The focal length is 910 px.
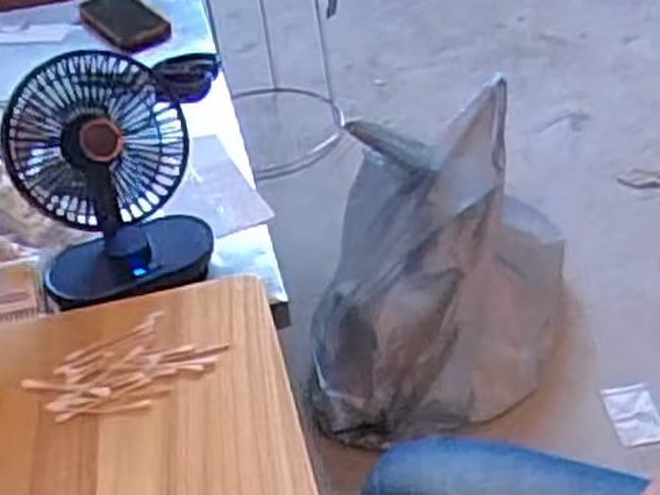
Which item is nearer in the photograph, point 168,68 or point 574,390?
point 168,68

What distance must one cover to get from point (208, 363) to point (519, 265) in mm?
702

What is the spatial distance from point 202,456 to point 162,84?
61.4 centimetres

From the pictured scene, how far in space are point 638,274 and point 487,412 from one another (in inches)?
14.94

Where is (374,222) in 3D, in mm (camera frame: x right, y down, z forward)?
(62, -35, 1256)

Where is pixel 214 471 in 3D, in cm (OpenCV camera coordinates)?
(-7.7, 14.9, 60.9)

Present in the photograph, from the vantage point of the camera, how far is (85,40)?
129.7 centimetres

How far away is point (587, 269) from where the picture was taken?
4.765 ft

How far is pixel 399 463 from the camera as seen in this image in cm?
60.4

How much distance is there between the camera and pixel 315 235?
159.2cm

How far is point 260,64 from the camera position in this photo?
219.3cm

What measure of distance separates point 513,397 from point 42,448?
2.573 ft

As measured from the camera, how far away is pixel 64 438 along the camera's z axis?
63.8cm

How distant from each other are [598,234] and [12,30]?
981 millimetres

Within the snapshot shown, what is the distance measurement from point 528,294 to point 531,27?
1082 millimetres

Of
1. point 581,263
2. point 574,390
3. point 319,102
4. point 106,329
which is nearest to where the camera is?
point 106,329

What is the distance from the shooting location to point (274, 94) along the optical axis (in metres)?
2.043

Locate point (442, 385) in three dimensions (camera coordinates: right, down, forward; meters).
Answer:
(0.152, 0.186, 1.219)

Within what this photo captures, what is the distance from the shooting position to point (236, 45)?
7.510ft

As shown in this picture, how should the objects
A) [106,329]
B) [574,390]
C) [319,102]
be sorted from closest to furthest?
[106,329] < [574,390] < [319,102]

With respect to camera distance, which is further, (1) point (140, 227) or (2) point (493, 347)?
(2) point (493, 347)

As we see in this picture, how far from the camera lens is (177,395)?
0.660 meters

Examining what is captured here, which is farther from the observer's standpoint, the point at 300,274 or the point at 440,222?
the point at 300,274
